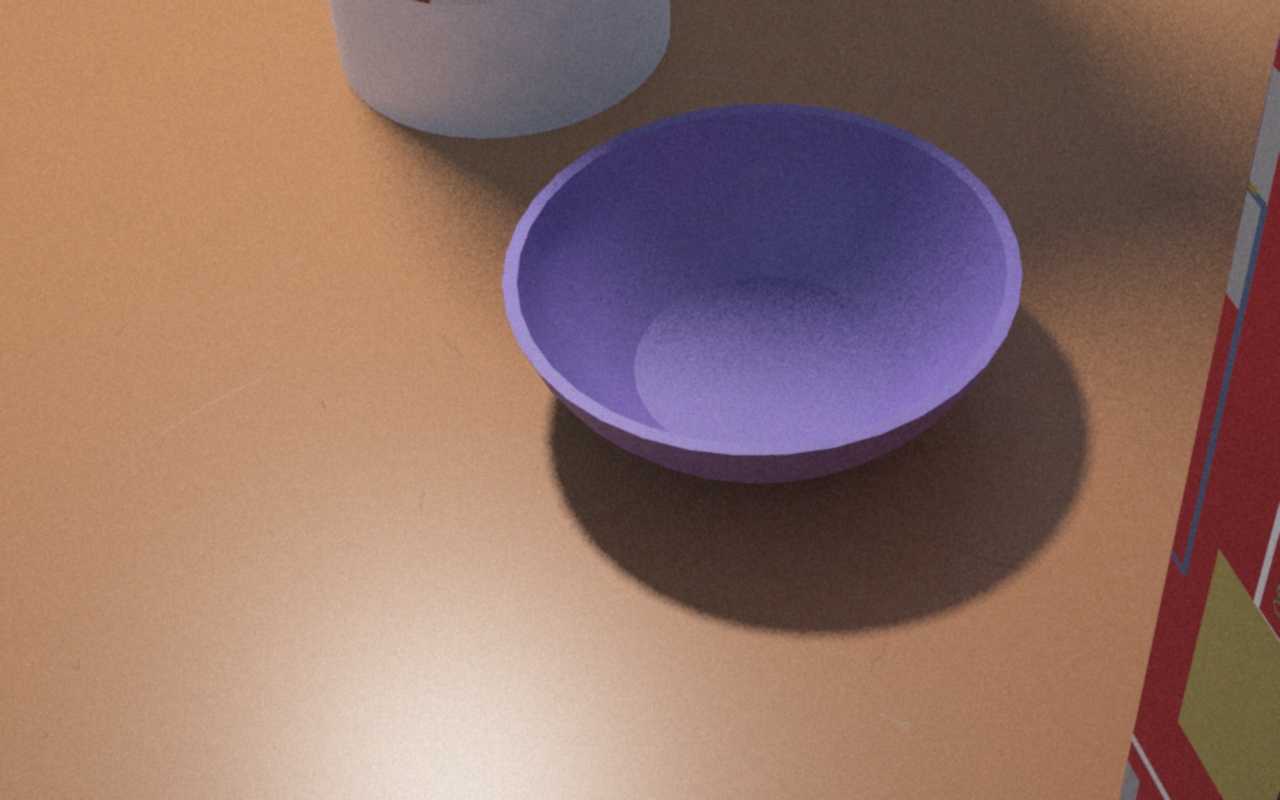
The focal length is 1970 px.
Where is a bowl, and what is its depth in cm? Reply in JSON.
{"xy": [762, 289], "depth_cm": 44.3}
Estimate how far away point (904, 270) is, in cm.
43.3
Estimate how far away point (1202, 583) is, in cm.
25.3
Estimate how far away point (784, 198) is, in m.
0.45
